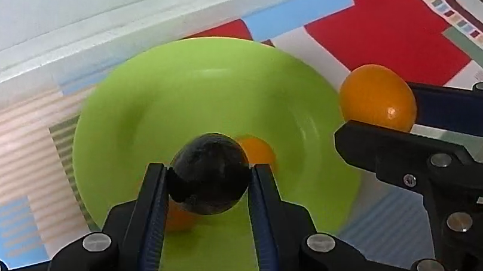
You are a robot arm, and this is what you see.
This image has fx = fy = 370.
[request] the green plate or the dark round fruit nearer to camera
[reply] The dark round fruit.
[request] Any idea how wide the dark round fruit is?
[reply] 0.024 meters.
